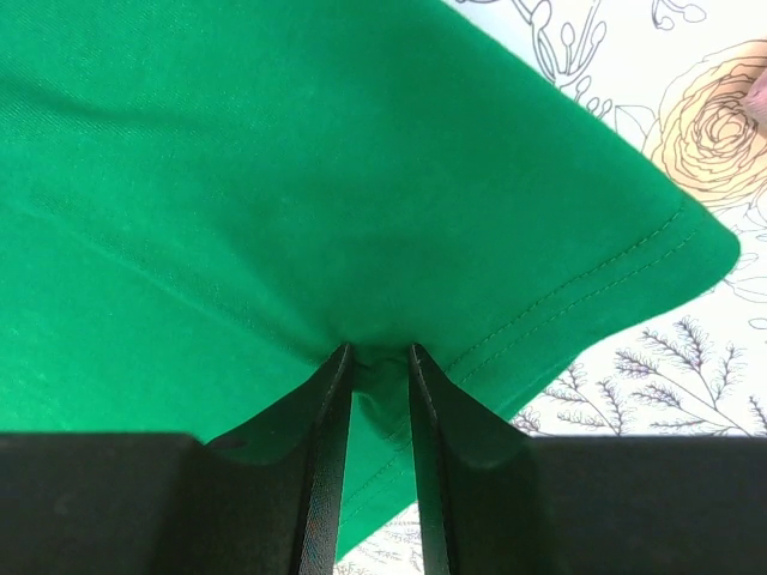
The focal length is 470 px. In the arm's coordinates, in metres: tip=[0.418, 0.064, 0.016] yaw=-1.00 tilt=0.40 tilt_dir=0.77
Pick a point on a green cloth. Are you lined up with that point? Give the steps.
Green cloth: pixel (248, 186)
Where the gripper would land: (379, 353)
Gap right in the image ≈ -0.035 m
Gap up in the image ≈ 0.053 m
Image right, in the arm's axes = (cos(yaw), sin(yaw)) = (cos(-1.00), sin(-1.00)) = (0.540, -0.841)
Image up, in the arm's axes = (-sin(yaw), cos(yaw)) = (0.841, 0.540)
Move = gap right × image right + gap up × image up = -0.035 × (0.540, -0.841) + 0.053 × (0.841, 0.540) = (0.026, 0.058) m
Target = tip + move = (0.418, 0.064) + (0.026, 0.058) = (0.444, 0.122) m
Distance to move = √(0.026² + 0.058²) = 0.064 m
Lined up (within 0.02 m)? 0.064 ≥ 0.02, so no
